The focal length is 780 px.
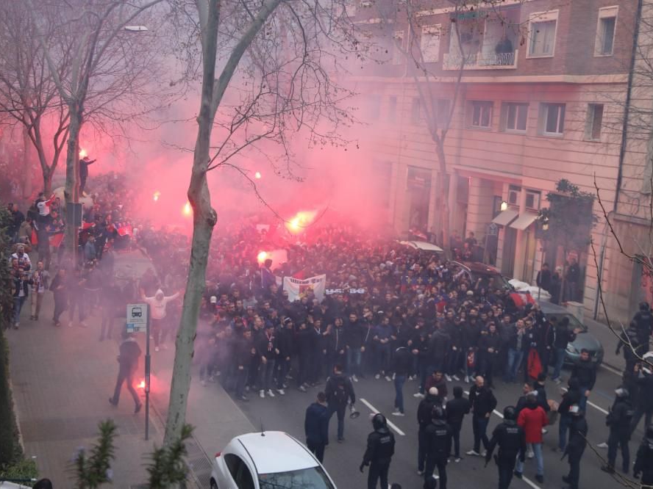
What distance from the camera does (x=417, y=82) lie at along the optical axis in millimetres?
25069

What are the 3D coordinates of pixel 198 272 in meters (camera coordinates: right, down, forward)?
(-1.61, 0.35, 9.73)

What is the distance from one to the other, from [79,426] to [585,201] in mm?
15551

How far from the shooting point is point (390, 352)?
15.3m

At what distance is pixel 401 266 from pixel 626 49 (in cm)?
902

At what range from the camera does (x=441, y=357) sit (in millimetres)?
14113

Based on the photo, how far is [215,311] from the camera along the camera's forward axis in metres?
15.1

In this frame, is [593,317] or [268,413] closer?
[268,413]

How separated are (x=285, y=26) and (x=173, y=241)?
395 inches

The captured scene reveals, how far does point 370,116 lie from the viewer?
1433 inches

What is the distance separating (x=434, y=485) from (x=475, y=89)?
22.9 metres

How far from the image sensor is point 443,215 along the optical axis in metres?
30.8

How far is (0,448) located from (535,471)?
24.2ft

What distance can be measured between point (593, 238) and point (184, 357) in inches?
618

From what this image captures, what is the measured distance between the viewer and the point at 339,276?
18646mm

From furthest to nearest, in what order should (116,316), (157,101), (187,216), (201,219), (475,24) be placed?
(157,101), (187,216), (116,316), (475,24), (201,219)

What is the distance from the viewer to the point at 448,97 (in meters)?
31.1

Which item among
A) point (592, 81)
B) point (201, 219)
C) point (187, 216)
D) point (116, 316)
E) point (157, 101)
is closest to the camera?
point (201, 219)

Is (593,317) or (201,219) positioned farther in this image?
(593,317)

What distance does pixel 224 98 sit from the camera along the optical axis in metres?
38.3

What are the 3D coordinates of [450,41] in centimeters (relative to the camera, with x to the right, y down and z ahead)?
(475, -780, 2997)

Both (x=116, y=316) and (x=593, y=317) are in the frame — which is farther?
(x=593, y=317)

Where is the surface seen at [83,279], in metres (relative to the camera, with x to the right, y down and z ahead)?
(-5.22, 0.75, 16.67)
